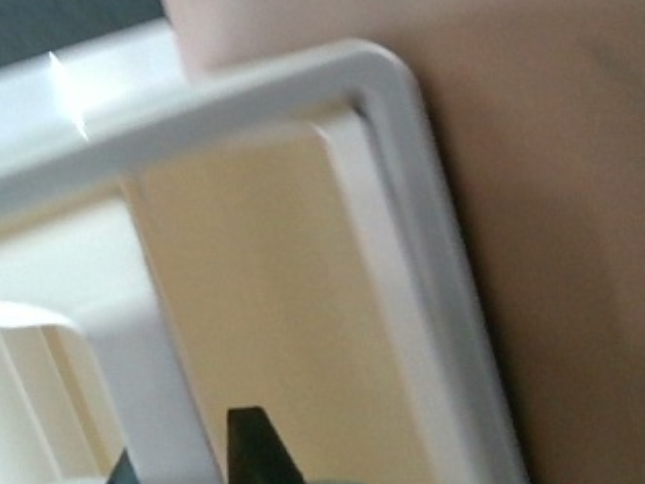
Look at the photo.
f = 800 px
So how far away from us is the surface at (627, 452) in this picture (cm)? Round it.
20cm, roughly.
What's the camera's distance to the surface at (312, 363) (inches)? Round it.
Depth: 10in.
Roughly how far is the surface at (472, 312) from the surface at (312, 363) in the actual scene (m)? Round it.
Somewhere around 0.05m.
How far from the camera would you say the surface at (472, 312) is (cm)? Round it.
The camera is 25cm from the surface at (472, 312).
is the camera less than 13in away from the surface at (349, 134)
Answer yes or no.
Yes
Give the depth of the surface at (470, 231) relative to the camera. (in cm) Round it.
The surface at (470, 231) sits about 24cm away.
